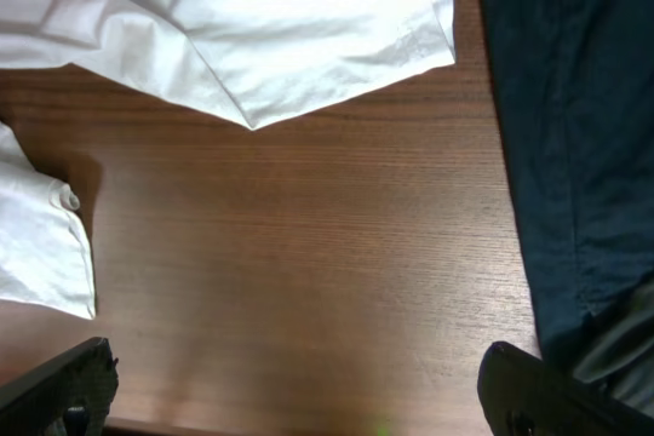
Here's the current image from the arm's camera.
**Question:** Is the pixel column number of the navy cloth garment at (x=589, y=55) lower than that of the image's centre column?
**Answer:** no

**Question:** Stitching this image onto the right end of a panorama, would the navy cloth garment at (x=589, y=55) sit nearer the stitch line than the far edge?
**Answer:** no

